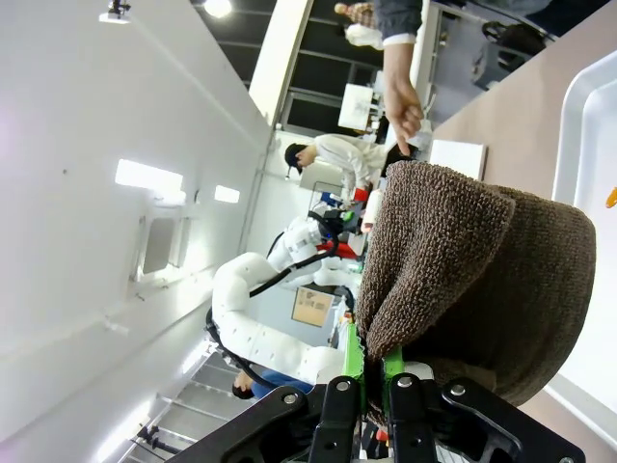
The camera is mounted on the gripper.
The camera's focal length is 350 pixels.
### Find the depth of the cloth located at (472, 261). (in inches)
approximately 4.4 in

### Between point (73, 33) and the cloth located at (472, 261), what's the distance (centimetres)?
approximately 211.2 cm

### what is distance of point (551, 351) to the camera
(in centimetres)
approximately 13.2 cm

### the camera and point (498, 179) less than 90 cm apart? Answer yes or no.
yes

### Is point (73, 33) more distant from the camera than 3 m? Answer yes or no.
no

